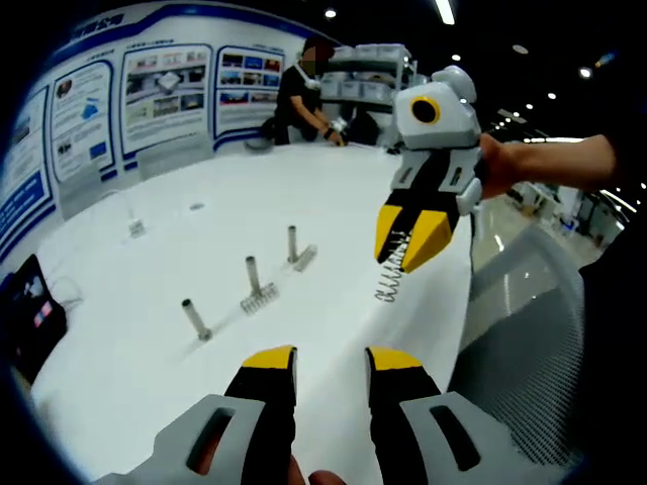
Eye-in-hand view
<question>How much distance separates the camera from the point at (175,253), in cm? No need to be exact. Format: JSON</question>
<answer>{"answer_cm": 31}</answer>
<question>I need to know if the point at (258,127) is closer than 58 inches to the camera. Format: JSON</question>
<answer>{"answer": false}</answer>
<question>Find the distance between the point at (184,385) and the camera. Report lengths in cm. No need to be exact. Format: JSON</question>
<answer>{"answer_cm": 15}</answer>
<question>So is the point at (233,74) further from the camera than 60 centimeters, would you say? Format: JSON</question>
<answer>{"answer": true}</answer>
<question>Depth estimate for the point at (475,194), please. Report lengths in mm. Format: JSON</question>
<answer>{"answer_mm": 135}</answer>
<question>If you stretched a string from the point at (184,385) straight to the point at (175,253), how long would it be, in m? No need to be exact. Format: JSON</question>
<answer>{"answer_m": 0.24}</answer>
